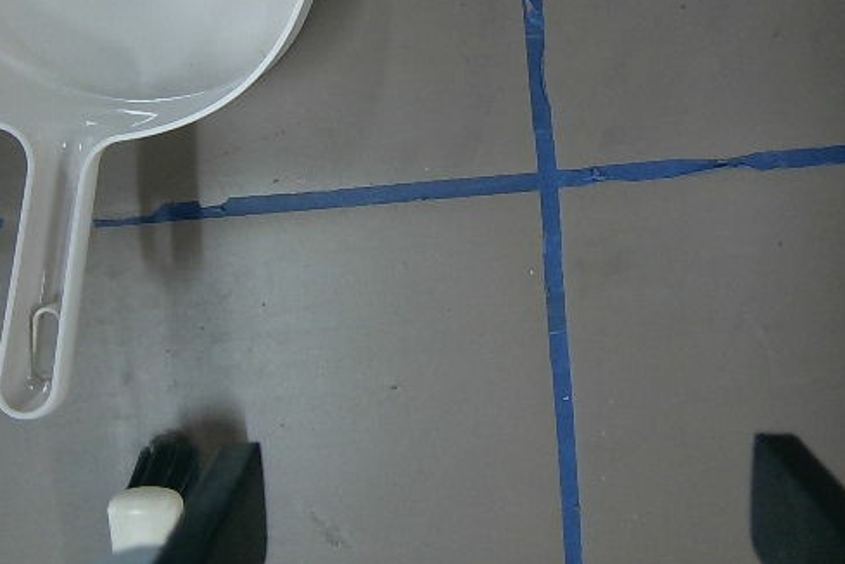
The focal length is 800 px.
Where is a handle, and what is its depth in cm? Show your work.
Pixel: (56, 211)
Opposite edges: (29, 417), (63, 139)
Size in the image = sqrt((63 - 29)**2 + (417 - 139)**2) = 280 px
Physical size ~ 12.7 cm
Depth = focal length * physical size / size in the image = 800 * 12.7 / 280 = 36.3 cm
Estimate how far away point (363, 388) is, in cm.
45.0
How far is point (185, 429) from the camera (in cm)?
45.7
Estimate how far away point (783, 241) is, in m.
0.431
